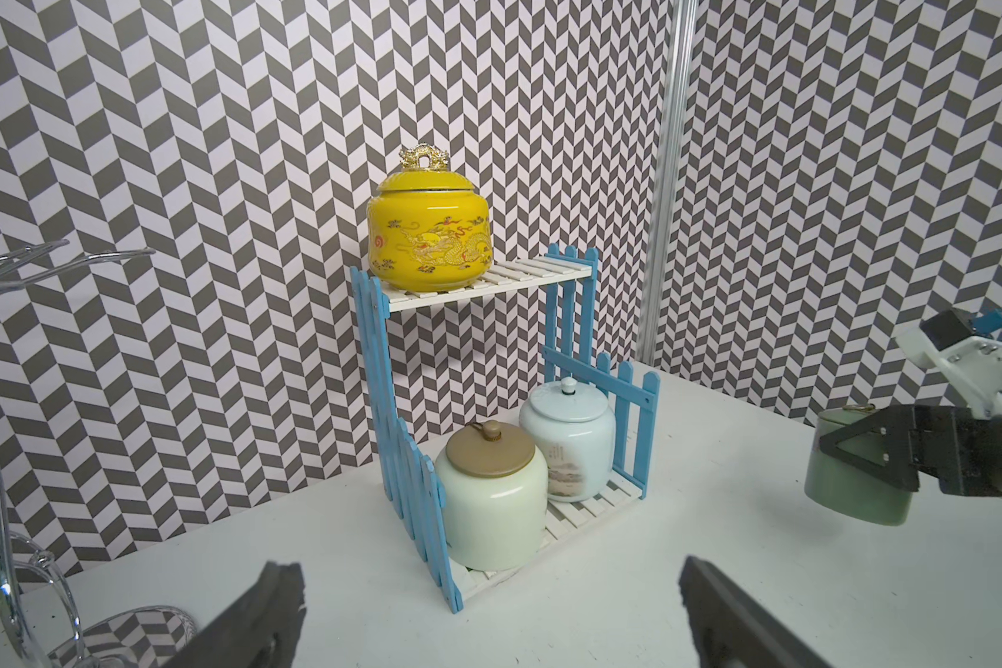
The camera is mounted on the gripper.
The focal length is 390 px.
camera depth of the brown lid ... 42.1 centimetres
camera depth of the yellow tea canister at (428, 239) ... 37.3 centimetres
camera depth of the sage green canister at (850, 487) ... 38.3 centimetres
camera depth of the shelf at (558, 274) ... 49.0 centimetres
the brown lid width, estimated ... 5.9 centimetres
